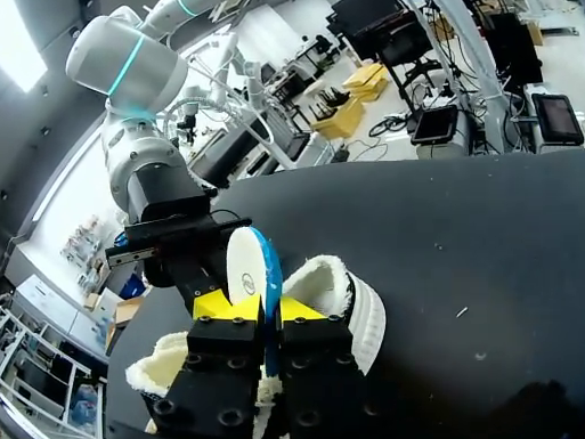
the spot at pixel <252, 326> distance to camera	3in
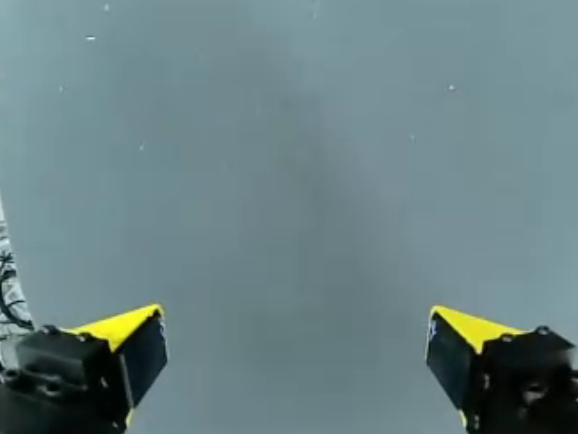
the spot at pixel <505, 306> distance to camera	11in
